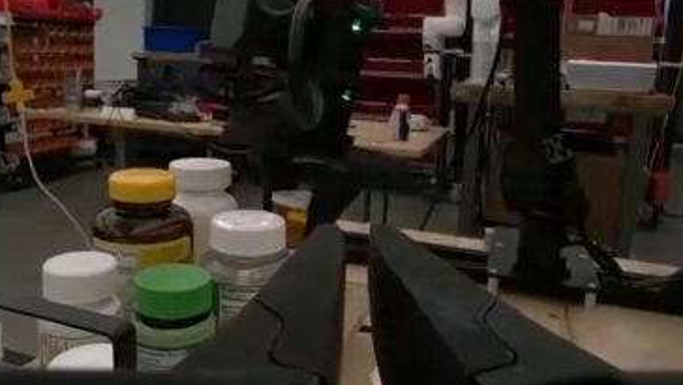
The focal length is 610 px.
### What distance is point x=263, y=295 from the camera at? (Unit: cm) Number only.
7.7

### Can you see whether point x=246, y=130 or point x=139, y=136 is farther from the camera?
point x=139, y=136

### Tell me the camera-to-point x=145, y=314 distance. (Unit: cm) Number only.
34.2

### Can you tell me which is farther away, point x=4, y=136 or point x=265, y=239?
point x=4, y=136

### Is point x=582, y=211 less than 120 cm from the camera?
Yes.

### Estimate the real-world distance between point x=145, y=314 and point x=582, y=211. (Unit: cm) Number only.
56.5

